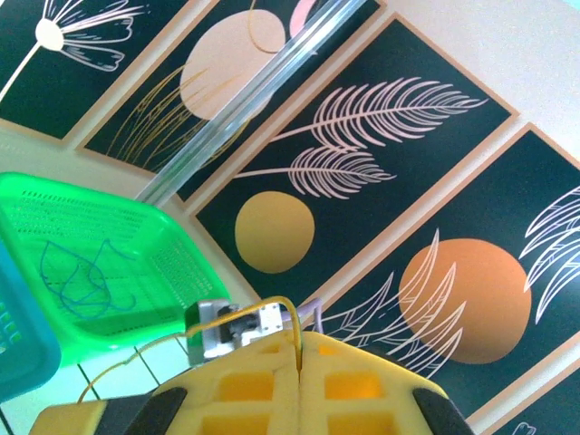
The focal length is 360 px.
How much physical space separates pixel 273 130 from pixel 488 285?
53.3 cm

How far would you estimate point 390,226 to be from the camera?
71.2cm

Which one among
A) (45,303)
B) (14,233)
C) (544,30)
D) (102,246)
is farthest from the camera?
(544,30)

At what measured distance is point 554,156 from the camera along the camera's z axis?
64.2 centimetres

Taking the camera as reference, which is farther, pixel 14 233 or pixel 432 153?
pixel 432 153

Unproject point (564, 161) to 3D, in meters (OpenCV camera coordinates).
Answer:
(0.496, -0.104, 0.637)

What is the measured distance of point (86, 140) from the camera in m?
0.61

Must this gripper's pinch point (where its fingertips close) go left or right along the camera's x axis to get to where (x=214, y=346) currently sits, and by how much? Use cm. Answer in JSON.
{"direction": "left", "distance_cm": 5.0}

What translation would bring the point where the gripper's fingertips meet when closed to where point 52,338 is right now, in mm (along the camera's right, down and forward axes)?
(-206, 69, 214)

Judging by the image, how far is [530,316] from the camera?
0.63 metres

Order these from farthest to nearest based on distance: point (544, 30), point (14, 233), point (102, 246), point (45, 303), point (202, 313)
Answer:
point (544, 30) → point (102, 246) → point (14, 233) → point (45, 303) → point (202, 313)

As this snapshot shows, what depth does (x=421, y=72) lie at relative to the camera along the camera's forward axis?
2.356 feet

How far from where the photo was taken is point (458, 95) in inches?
27.38

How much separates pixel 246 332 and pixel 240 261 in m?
0.56

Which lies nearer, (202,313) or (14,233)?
(202,313)

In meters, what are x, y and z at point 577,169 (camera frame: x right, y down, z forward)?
(0.515, -0.090, 0.631)

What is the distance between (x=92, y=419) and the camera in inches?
6.91

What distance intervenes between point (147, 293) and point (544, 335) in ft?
2.33

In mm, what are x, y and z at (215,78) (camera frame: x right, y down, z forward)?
(-144, -278, 703)

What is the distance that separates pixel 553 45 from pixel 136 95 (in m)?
0.76

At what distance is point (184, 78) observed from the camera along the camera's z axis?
2.128 ft

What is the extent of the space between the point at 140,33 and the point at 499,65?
25.31 inches

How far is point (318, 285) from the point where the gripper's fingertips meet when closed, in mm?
659

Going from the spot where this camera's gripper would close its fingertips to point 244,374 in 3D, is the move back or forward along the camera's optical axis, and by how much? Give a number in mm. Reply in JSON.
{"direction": "back", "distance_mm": 23}

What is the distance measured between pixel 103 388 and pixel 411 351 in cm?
52.6

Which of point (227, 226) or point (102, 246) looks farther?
point (227, 226)

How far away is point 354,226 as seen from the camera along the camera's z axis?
731 mm
